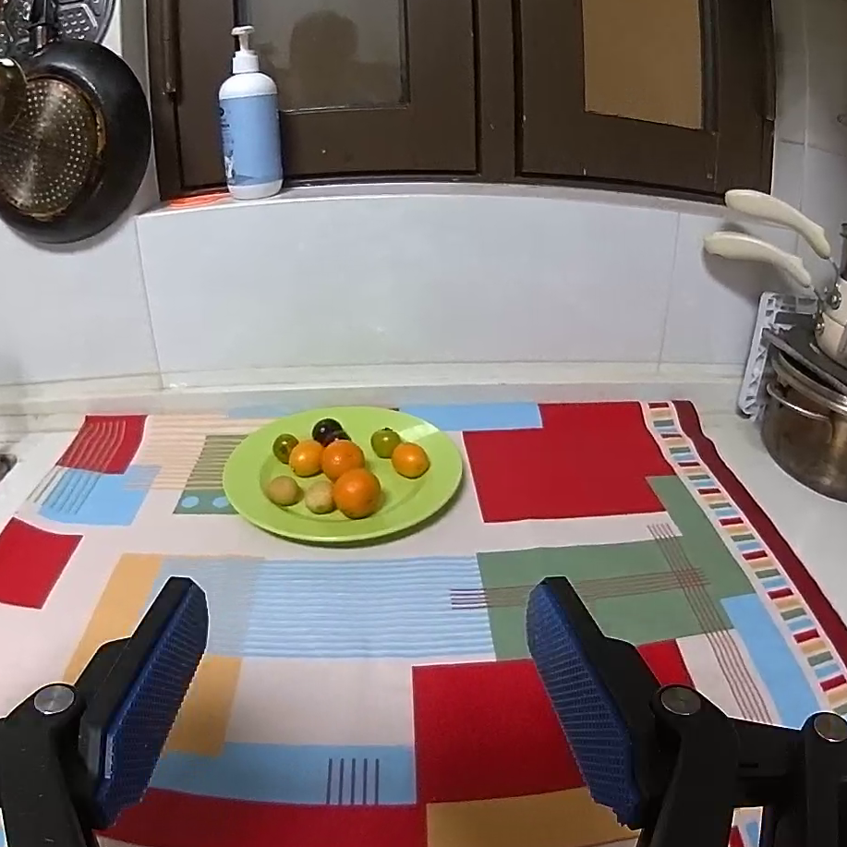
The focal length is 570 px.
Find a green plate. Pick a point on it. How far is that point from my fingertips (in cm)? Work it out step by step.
Where the fingertips would meet: at (373, 587), depth ~ 12.9 cm
Green plate: at (407, 502), depth ~ 47.9 cm
Forward = object depth - fingertip depth = 47.9 - 12.9 = 35.0 cm
Right of the fingertips ~ 3.2 cm
Down from the fingertips ~ 2.5 cm
Total distance = sqrt(forward**2 + right**2 + down**2) = sqrt(35.0**2 + 3.2**2 + 2.5**2) = 35.2 cm
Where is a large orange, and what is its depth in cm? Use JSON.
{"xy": [356, 490], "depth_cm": 45.9}
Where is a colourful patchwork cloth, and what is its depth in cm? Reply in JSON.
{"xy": [367, 806], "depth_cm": 25.7}
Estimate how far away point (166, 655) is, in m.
0.084
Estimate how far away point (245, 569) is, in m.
0.429
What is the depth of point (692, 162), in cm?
55.0
